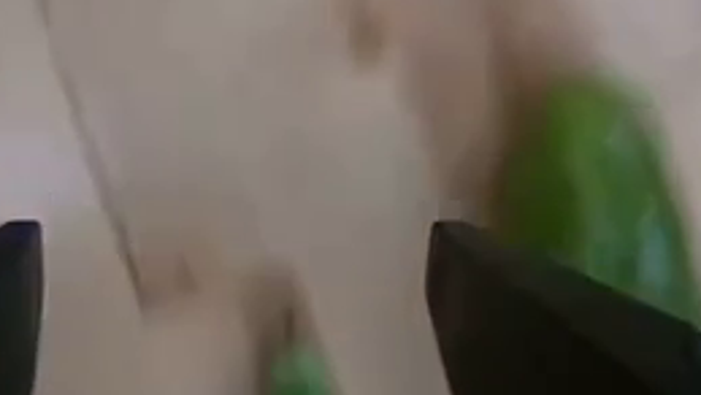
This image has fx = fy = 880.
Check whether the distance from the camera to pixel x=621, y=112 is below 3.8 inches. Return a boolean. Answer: false
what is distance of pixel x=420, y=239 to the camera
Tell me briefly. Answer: Approximately 9.8 inches.
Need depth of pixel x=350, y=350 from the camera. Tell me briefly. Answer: Estimated at 9.6 inches.
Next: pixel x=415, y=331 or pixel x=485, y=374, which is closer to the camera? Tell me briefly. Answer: Pixel x=485, y=374 is nearer.
